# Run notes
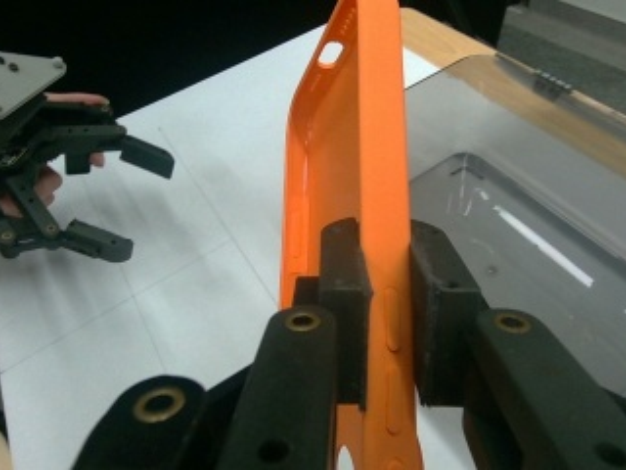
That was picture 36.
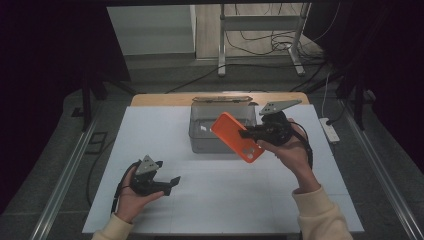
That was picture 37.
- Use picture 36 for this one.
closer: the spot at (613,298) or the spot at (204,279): the spot at (613,298)
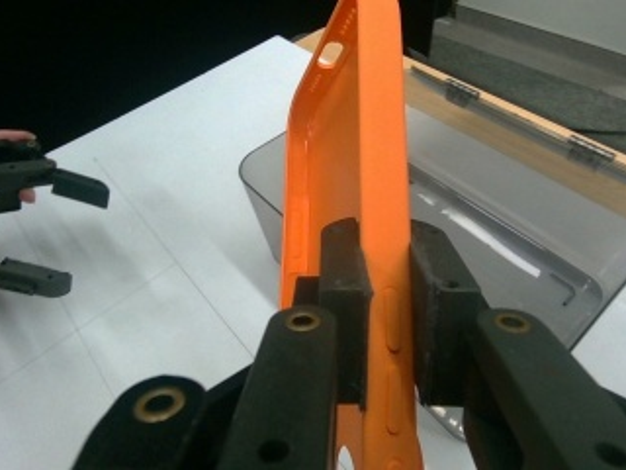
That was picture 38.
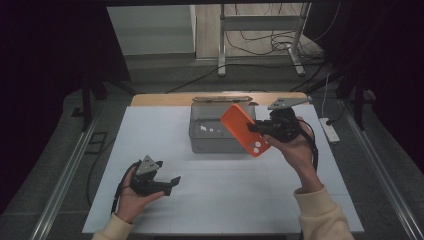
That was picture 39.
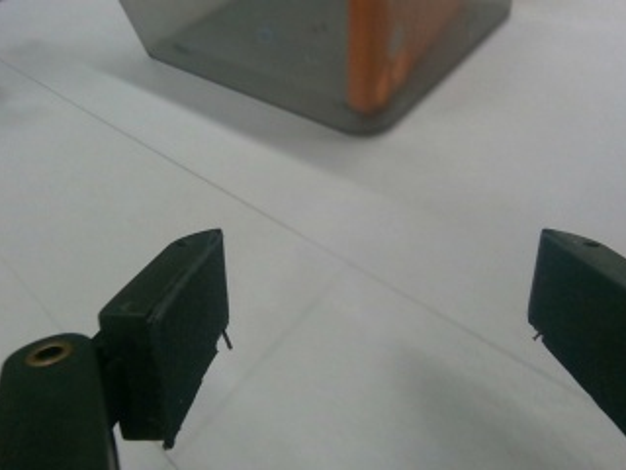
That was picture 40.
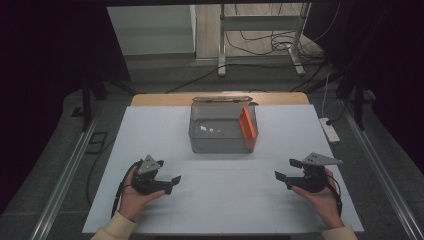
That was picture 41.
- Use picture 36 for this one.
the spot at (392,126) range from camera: 9.4 centimetres
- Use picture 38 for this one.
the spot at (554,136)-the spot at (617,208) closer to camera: the spot at (554,136)
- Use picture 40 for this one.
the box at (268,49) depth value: 22.0 centimetres
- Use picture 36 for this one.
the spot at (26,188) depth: 28.1 centimetres
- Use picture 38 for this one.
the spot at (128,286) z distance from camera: 37.3 centimetres
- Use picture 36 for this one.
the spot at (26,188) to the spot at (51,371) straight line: 13.9 centimetres
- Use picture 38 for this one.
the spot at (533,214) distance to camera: 35.4 centimetres
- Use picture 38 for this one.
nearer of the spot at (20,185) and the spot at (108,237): the spot at (20,185)
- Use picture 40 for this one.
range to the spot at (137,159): 25.2 centimetres
